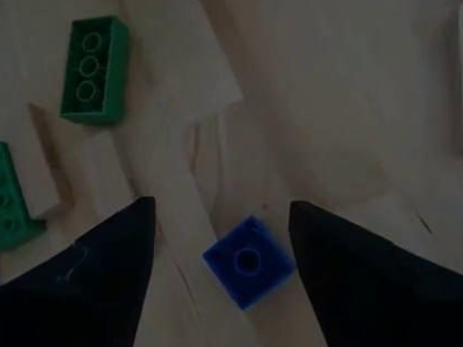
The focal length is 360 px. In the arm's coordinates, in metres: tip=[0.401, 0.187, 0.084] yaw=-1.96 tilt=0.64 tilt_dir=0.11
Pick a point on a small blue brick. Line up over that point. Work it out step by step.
Small blue brick: at (251, 265)
Where the gripper would land: (269, 214)
Error right in the picture ≈ -0.006 m
Error up in the picture ≈ -0.024 m
Picture right, in the arm's axes = (cos(yaw), sin(yaw)) = (cos(-1.96), sin(-1.96)) = (-0.379, -0.925)
Picture up, in the arm's axes = (-sin(yaw), cos(yaw)) = (0.925, -0.379)
Move = error right * picture right + error up * picture up = -0.006 * (-0.379, -0.925) + (-0.024) * (0.925, -0.379) = (-0.020, 0.015) m
Goal = tip + move = (0.401, 0.187) + (-0.020, 0.015) = (0.381, 0.202) m
Length of the move = sqrt((-0.020)^2 + 0.015^2) = 0.025 m
Lined up before moving (within 0.02 m)? 0.025 >= 0.02, so no
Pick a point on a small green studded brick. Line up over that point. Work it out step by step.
Small green studded brick: at (8, 226)
Where the gripper would land: (269, 214)
Error right in the picture ≈ -0.154 m
Error up in the picture ≈ -0.007 m
Picture right, in the arm's axes = (cos(yaw), sin(yaw)) = (cos(-1.96), sin(-1.96)) = (-0.379, -0.925)
Picture up, in the arm's axes = (-sin(yaw), cos(yaw)) = (0.925, -0.379)
Move = error right * picture right + error up * picture up = -0.154 * (-0.379, -0.925) + (-0.007) * (0.925, -0.379) = (0.052, 0.145) m
Goal = tip + move = (0.401, 0.187) + (0.052, 0.145) = (0.453, 0.332) m
Length of the move = sqrt(0.052^2 + 0.145^2) = 0.154 m
Lined up before moving (within 0.02 m)? 0.154 >= 0.02, so no
